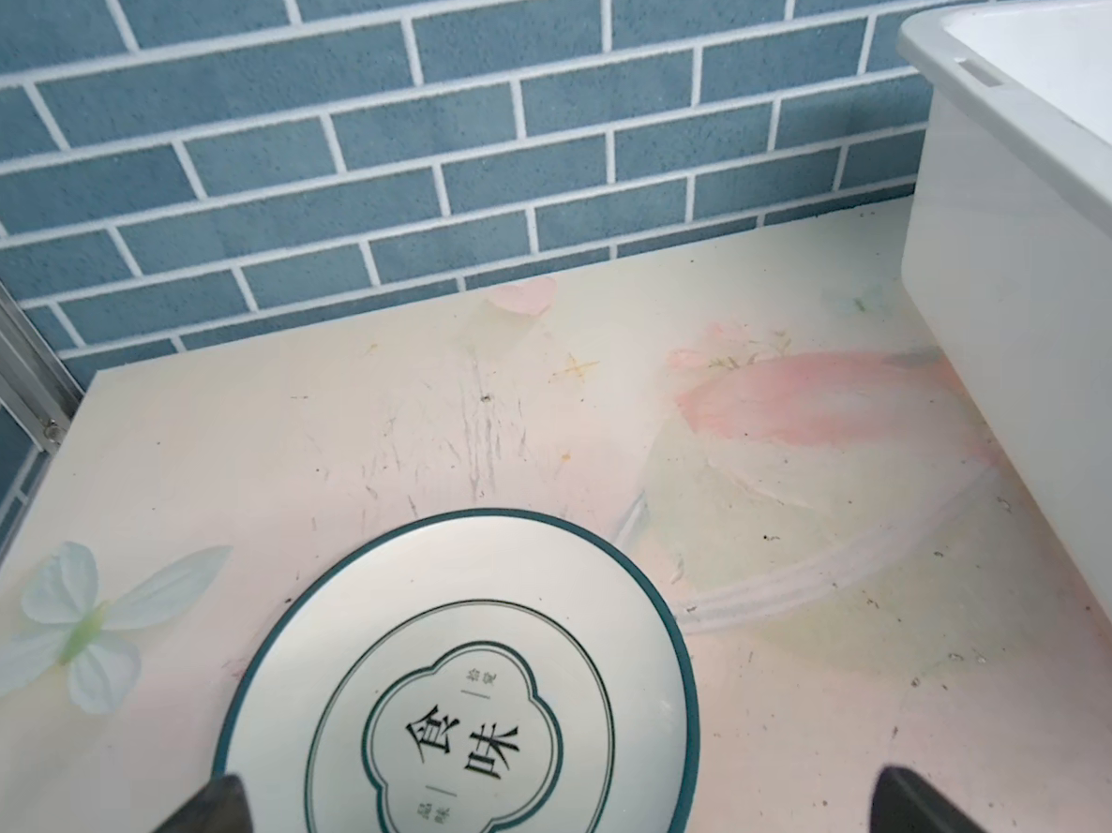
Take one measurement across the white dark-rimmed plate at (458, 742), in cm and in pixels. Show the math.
True span ≈ 18.2 cm
Opposite edges: (224, 727), (697, 724)
Span in the image = √((697 - 224)² + (727 - 724)²) = 473 px
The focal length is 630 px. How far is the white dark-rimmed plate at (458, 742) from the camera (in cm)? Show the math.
Depth = focal length × true span / span in the image = 630 × 18.2 / 473 = 24.2 cm
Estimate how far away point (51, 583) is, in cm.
32.6
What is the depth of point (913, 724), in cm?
23.5
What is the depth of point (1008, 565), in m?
0.276
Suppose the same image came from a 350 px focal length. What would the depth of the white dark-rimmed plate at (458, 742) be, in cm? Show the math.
Depth = focal length × true span / span in the image = 350 × 18.2 / 473 = 13.5 cm
